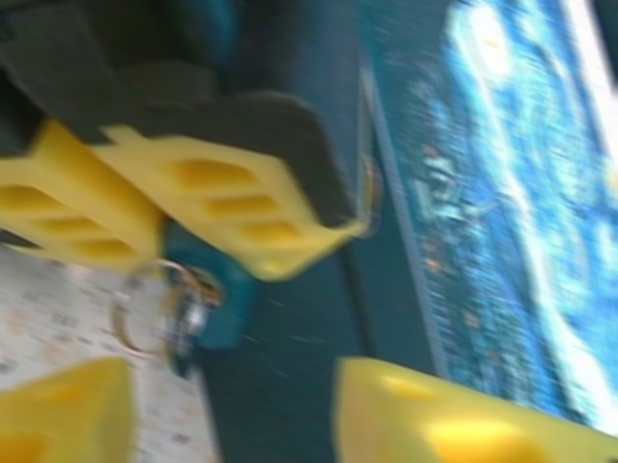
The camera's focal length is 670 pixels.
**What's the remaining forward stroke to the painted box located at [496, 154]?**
7.4 cm.

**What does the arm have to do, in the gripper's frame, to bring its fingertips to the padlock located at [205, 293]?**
Left: 0.5 cm, up: 0.3 cm, forward: 1.7 cm.

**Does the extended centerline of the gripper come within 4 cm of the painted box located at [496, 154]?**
No.

